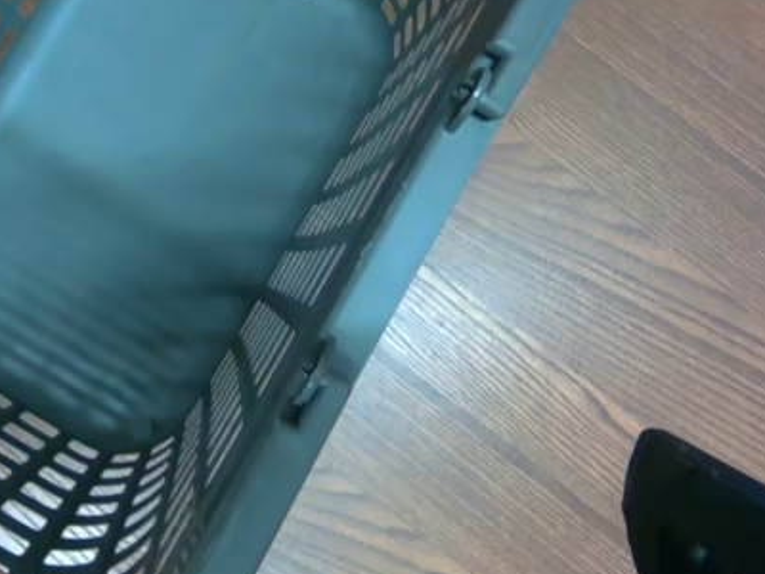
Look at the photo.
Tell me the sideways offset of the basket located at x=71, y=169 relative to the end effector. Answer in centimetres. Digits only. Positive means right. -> -15.4
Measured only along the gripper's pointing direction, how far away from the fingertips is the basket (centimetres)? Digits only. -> 34.4
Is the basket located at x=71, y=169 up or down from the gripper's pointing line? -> down
